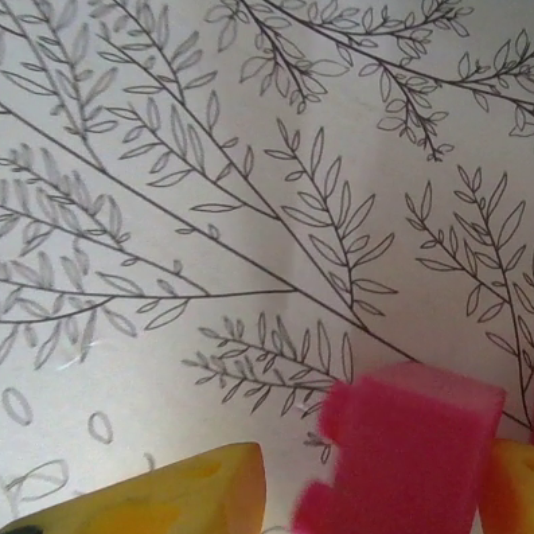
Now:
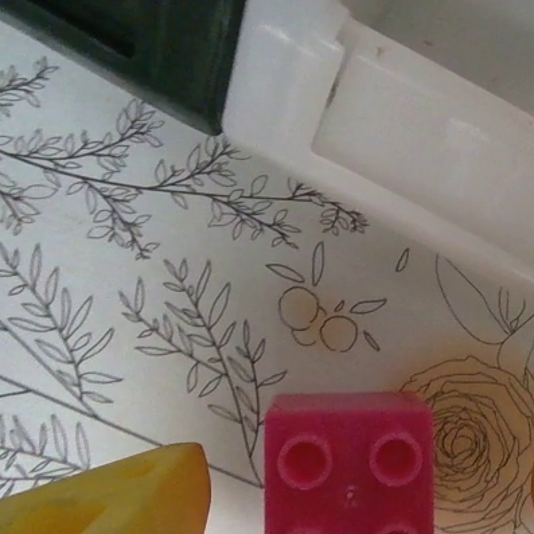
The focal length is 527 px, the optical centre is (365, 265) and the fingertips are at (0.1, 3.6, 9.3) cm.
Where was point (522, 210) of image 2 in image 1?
out of view
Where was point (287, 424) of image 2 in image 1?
out of view
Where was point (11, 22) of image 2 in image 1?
out of view
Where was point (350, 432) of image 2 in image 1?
out of view
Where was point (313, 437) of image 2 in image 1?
out of view
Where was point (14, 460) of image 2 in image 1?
[273, 364]
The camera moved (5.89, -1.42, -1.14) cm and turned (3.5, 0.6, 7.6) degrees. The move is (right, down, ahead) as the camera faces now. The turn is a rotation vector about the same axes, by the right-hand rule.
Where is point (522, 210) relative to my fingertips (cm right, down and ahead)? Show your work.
Match in image 1: out of view, so can't triangulate
Depth by eye ≈ 8.4 cm
Right of the camera = (x - centre x) × depth / focal length = (522 - 365) × 8.4 / 527 = 2.5 cm
Down from the camera = (y - centre y) × depth / focal length = (210 - 265) × 8.4 / 527 = -0.9 cm
Offset = (right, down, depth) - fingertips = (2.5, -0.9, 8.4) - (0.1, 3.6, 9.3) = (2.4, -4.5, -0.9) cm
Between the fingers? no
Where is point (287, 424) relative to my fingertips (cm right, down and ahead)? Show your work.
Match in image 1: out of view, so can't triangulate
Depth by eye ≈ 9.5 cm
Right of the camera = (x - centre x) × depth / focal length = (287 - 365) × 9.5 / 527 = -1.4 cm
Down from the camera = (y - centre y) × depth / focal length = (424 - 265) × 9.5 / 527 = 2.9 cm
Offset = (right, down, depth) - fingertips = (-1.4, 2.9, 9.5) - (0.1, 3.6, 9.3) = (-1.5, -0.7, 0.2) cm
Between the fingers? yes
